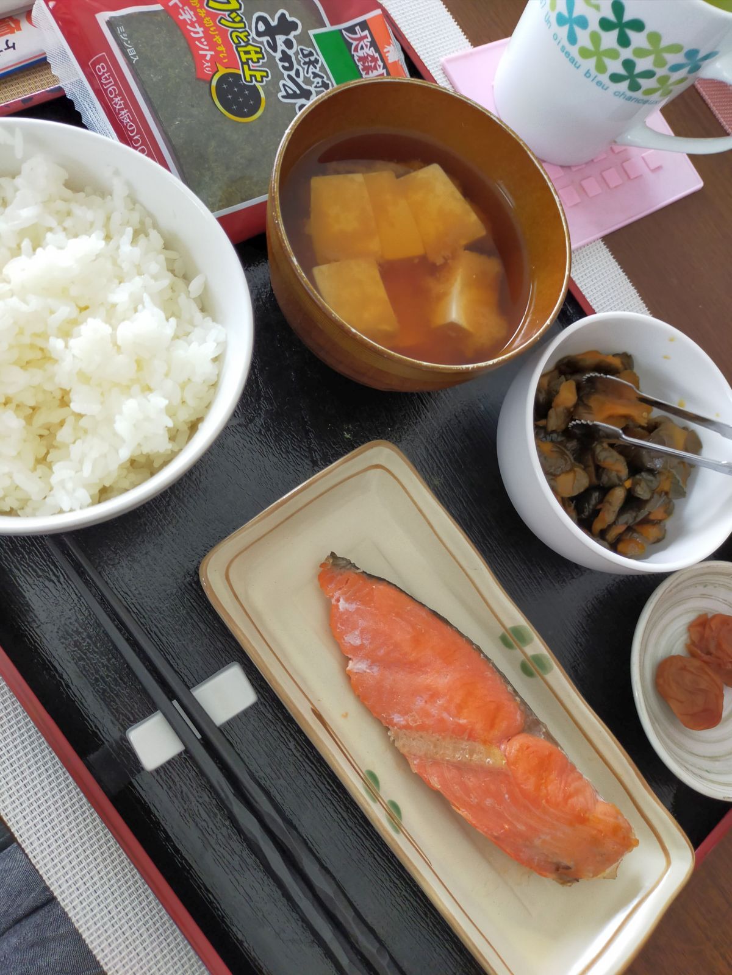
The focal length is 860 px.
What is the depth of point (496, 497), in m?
0.335
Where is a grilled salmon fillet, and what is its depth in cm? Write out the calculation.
Position in the image: (471, 729)
Endpoints: (321, 565), (602, 872)
Apparent span = √((602 − 321)² + (872 − 565)²) = 416 px
Physical span ≈ 14.8 cm
Distance from the camera = focal length × physical span ÷ apparent span = 860 × 14.8 ÷ 416 = 30.6 cm
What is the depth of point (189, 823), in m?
0.286
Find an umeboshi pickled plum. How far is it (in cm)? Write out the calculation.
Position in the image: (691, 691)
Endpoints: (666, 657), (715, 726)
Apparent span = √((715 − 666)² + (726 − 657)²) = 85 px
Physical span ≈ 3.3 cm
Distance from the camera = focal length × physical span ÷ apparent span = 860 × 3.3 ÷ 85 = 33.4 cm
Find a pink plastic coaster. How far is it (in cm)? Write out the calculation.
Position in the image: (595, 180)
Endpoints: (444, 61), (659, 209)
Apparent span = √((659 − 444)² + (209 − 61)²) = 261 px
Physical span ≈ 10.9 cm
Distance from the camera = focal length × physical span ÷ apparent span = 860 × 10.9 ÷ 261 = 35.9 cm
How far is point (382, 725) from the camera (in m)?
0.311
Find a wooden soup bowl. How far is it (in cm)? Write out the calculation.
Position in the image: (477, 154)
Endpoints: (404, 388), (430, 84)
Apparent span = √((430 − 404)² + (388 − 84)²) = 305 px
Physical span ≈ 10.4 cm
Distance from the camera = focal length × physical span ÷ apparent span = 860 × 10.4 ÷ 305 = 29.3 cm
